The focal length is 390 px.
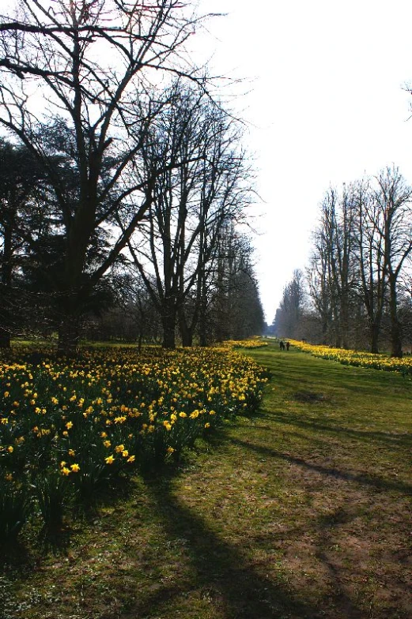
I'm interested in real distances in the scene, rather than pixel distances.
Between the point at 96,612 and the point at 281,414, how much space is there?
5.49 metres

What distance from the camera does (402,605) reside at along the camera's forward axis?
2203mm

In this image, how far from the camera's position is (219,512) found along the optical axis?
10.8ft

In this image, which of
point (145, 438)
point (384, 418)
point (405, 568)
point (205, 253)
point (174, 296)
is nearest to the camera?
point (405, 568)

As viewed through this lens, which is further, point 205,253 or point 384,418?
point 205,253

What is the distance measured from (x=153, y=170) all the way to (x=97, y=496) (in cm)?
954

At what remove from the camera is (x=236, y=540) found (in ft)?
9.36

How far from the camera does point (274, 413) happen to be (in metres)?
7.21

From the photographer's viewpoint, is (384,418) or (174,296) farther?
(174,296)

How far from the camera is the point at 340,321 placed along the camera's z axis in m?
36.9

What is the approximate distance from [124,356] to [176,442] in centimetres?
701

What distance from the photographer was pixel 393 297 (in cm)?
2461

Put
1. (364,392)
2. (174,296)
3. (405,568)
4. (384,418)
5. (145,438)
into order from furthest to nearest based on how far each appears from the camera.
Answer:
(174,296) → (364,392) → (384,418) → (145,438) → (405,568)

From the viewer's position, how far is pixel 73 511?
10.2 feet

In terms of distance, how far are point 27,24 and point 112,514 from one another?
13.7 feet

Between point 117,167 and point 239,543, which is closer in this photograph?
point 239,543

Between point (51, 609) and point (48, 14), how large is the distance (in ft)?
14.6

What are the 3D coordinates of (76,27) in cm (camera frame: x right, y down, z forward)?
(-111, -242, 337)

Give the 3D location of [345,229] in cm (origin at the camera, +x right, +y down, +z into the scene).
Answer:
(1250, -721, 3538)

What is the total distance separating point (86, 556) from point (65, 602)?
1.45ft

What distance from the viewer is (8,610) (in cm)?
202

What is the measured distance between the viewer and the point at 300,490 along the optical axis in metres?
3.83

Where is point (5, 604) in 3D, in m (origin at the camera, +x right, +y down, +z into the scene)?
(-1.05, 1.54, 2.06)
